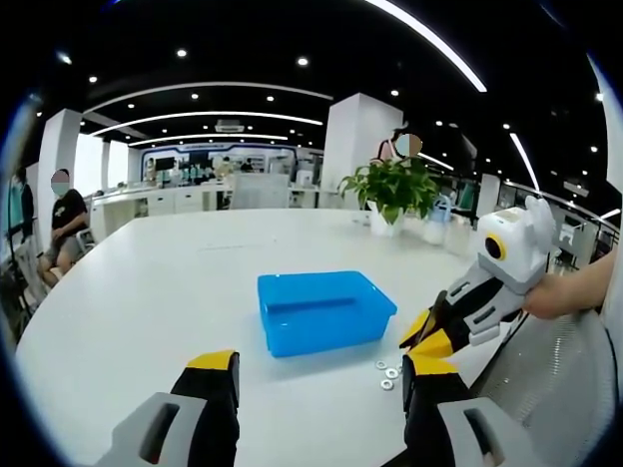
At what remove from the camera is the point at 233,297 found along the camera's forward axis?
331 millimetres

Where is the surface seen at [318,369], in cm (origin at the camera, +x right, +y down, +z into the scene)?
(0.7, 15.6, 20.6)

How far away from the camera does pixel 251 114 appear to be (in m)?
4.085

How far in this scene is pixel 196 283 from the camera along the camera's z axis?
35.7 cm

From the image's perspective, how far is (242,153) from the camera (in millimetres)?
4833

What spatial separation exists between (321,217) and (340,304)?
74.5 cm

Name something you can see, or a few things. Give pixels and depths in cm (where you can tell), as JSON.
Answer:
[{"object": "blue container", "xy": [324, 309], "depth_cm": 32.2}, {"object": "table", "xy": [142, 291]}]

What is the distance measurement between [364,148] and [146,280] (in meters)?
3.242

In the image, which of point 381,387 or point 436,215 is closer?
point 381,387

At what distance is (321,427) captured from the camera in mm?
132

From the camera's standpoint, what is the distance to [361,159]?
302.9 centimetres

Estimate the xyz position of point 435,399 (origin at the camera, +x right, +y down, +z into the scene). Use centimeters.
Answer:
(4.5, 6.0, 4.8)

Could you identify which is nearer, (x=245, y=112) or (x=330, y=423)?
(x=330, y=423)

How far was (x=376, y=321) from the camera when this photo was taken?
239mm

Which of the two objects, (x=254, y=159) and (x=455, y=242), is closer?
(x=455, y=242)

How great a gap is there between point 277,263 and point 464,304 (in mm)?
394

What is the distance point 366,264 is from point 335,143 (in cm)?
332.3

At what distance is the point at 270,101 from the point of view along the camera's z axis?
3.860m
